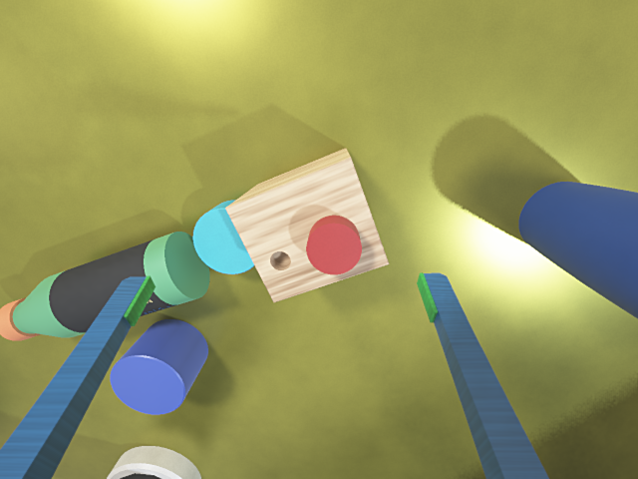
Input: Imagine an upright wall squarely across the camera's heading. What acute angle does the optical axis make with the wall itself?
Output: Roughly 20°
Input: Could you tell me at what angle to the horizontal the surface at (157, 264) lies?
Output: Roughly 30°
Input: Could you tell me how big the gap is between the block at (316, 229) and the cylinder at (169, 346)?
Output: Roughly 11 centimeters
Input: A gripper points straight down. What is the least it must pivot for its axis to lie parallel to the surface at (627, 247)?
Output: Roughly 0°
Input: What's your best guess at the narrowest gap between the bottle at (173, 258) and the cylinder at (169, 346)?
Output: Roughly 2 centimeters
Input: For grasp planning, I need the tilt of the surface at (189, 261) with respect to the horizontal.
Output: Roughly 90°
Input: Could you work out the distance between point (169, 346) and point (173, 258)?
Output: Roughly 8 centimeters
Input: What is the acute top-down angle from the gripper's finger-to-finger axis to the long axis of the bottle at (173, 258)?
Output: Roughly 19°
